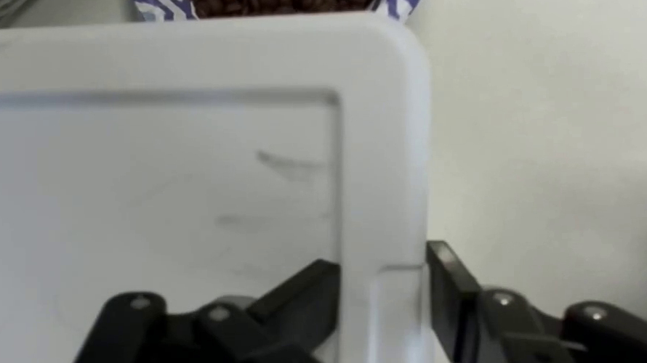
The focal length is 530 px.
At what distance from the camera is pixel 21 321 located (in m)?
0.171

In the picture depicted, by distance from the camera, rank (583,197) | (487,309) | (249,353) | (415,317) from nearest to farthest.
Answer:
(249,353)
(487,309)
(415,317)
(583,197)

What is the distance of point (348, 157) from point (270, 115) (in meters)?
0.027

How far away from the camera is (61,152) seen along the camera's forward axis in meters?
0.170

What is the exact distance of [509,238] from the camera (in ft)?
0.878

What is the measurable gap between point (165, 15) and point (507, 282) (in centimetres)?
21.1

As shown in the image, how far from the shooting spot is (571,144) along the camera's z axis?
10.42 inches

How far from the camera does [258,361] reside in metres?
0.095

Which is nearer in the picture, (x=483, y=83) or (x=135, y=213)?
(x=135, y=213)

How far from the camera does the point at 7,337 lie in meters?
0.172

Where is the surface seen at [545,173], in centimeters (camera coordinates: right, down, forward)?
(10.5, -0.3, 26.6)

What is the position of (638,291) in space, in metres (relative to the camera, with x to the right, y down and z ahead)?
(0.145, 0.052, 0.259)

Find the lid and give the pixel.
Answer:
[95,199]

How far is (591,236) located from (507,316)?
0.167 meters

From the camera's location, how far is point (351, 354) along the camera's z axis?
0.097 m

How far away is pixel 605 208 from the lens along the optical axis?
262 millimetres
